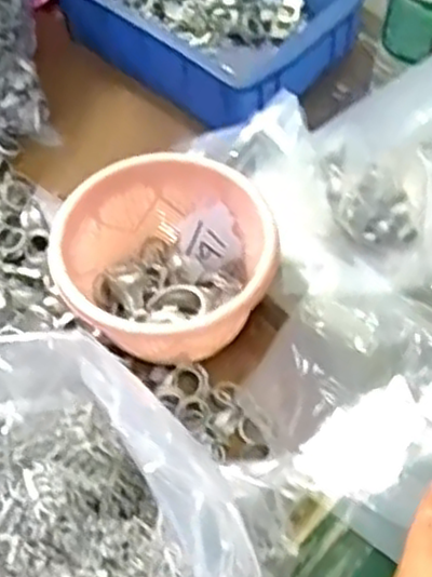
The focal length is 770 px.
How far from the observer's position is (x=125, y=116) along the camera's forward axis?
0.735 m

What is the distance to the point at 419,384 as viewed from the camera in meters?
0.520

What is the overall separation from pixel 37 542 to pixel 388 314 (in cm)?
29.6

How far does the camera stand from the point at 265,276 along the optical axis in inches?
20.39

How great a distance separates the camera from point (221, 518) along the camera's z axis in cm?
33.8

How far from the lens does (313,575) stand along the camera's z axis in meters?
0.459

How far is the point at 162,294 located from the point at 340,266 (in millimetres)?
131

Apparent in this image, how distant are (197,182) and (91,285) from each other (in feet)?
0.355

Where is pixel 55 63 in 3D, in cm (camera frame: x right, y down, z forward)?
(-14.4, -19.9, 75.4)

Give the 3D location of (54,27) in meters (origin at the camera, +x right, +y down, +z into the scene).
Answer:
(-0.147, -0.234, 0.771)

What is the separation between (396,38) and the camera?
0.634m

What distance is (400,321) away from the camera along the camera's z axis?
1.788 ft

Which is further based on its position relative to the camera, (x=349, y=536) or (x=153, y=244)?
(x=153, y=244)

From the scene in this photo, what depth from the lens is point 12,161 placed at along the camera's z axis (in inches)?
27.50

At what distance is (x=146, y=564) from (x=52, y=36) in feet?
1.811

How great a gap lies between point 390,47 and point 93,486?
1.414ft

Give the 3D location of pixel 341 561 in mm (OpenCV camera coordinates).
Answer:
(79, 171, 463)

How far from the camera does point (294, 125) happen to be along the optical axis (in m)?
0.578

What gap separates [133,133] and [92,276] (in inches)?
7.69
